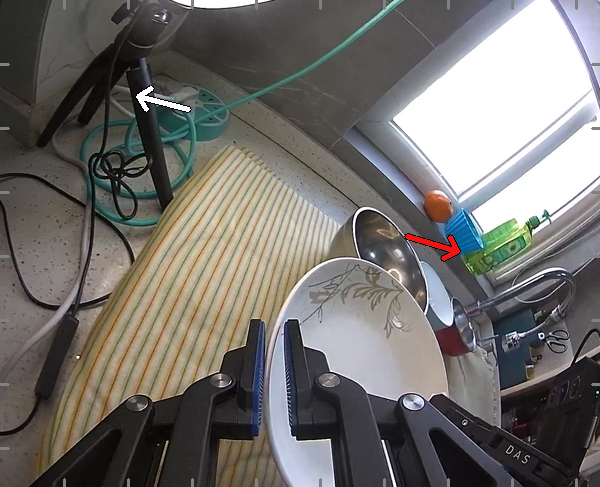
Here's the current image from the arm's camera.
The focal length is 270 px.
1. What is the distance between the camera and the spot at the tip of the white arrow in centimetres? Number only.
16.0
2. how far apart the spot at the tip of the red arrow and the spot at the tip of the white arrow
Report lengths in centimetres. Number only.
67.9
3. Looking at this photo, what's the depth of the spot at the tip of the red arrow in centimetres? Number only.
58.9
